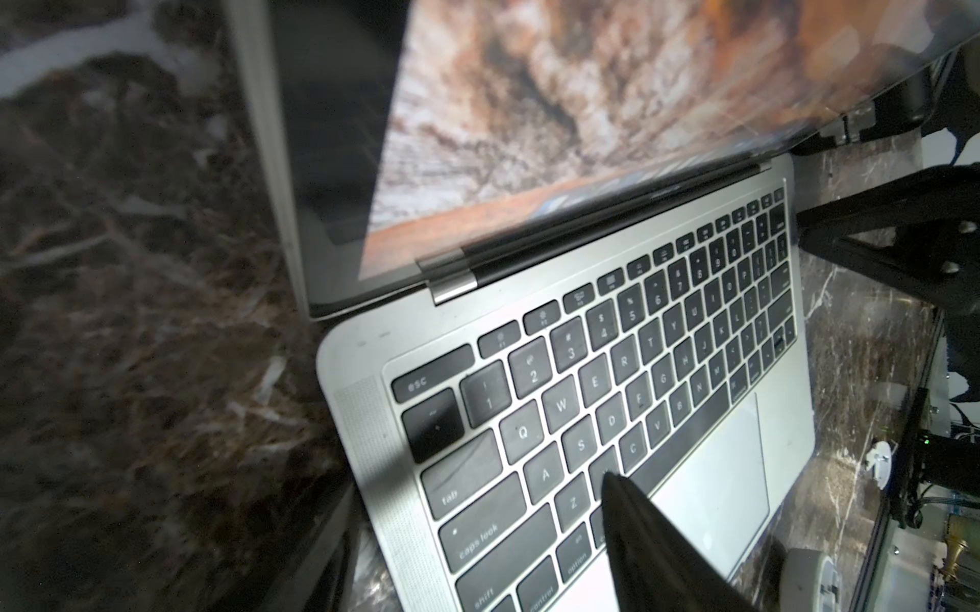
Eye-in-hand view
Operator: How far left or right of the fingertips is the laptop (cm)?
Robot: Right 1.0 cm
Operator: How far is the keyboard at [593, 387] from where the picture was taken (cm)?
Robot: 13.8 cm
Operator: Operator question: is the keyboard on the right of the gripper?
Robot: Yes
Operator: I'd like to know the vertical offset, gripper frame, from my fingers' line to the laptop. Measure in cm.
Robot: Up 0.8 cm
Operator: how far forward along the tool axis is the laptop relative to the finger tips
Measure in cm.
Robot: 2.9 cm
